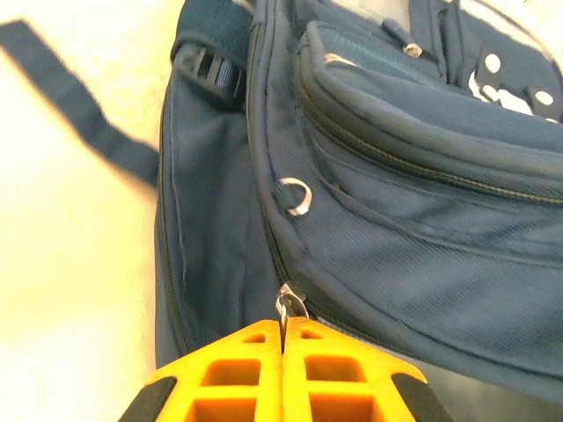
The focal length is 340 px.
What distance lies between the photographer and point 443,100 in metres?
0.11

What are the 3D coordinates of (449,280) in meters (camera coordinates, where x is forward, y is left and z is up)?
(0.092, -0.046, -0.019)

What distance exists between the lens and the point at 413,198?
0.332ft

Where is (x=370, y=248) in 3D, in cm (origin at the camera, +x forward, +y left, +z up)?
(9.5, -2.6, -1.1)

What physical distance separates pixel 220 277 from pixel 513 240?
0.419 ft

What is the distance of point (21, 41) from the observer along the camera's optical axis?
227 millimetres

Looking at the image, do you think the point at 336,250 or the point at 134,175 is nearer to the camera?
the point at 336,250

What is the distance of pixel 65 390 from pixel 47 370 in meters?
0.01

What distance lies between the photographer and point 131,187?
21.5 centimetres

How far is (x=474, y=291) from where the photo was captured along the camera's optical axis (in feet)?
0.30

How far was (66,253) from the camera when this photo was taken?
7.44 inches

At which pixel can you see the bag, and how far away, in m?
(397, 263), 0.093 m

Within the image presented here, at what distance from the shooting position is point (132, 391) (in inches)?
6.92

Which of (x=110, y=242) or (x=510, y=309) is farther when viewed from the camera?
(x=110, y=242)

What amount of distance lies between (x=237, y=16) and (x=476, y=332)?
231mm

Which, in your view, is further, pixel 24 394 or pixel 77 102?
pixel 77 102

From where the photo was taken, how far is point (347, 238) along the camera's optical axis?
97 millimetres

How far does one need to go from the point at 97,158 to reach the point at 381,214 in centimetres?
18.9
